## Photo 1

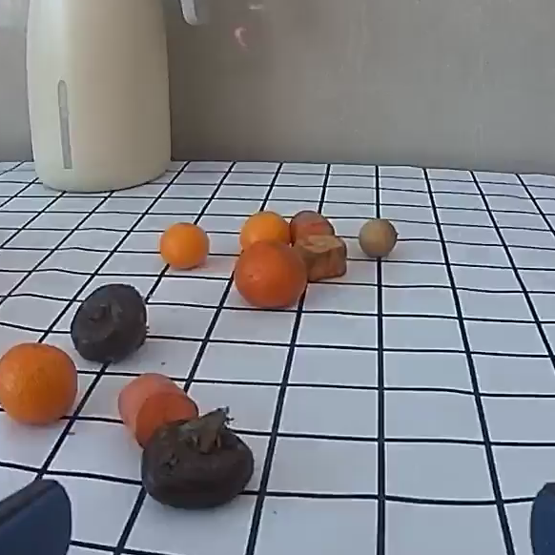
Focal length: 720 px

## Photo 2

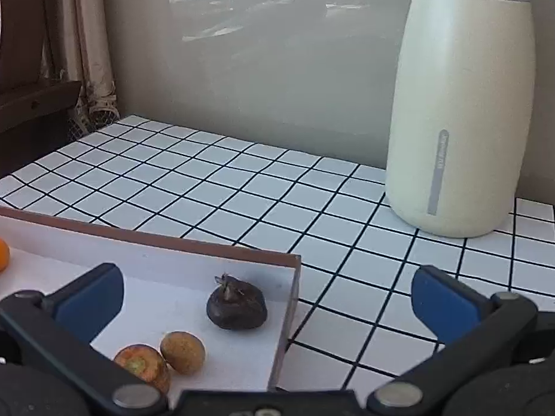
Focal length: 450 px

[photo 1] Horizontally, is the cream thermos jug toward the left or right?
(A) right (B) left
B
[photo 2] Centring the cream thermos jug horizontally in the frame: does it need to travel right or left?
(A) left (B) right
A
